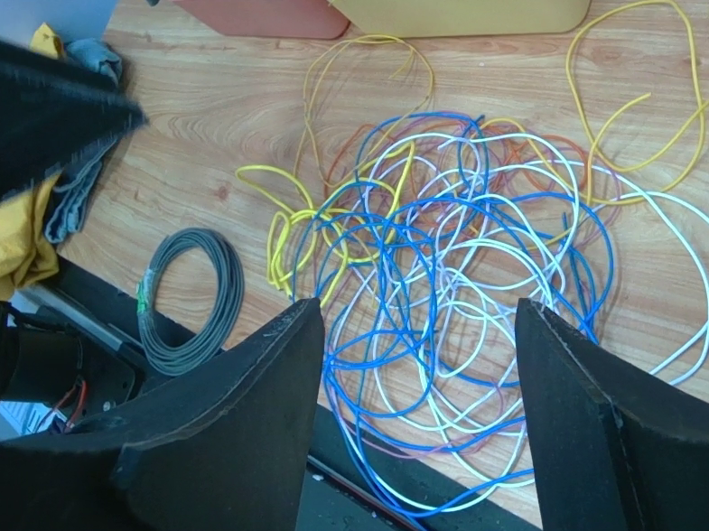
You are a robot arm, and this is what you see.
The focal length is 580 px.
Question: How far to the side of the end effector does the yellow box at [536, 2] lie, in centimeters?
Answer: Roughly 6.9 centimeters to the right.

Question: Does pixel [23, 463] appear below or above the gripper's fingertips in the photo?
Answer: Pixel [23, 463] appears below the gripper's fingertips in the photo.

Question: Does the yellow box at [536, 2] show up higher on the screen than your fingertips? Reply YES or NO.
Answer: YES.

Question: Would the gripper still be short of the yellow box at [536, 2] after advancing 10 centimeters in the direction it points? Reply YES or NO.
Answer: YES

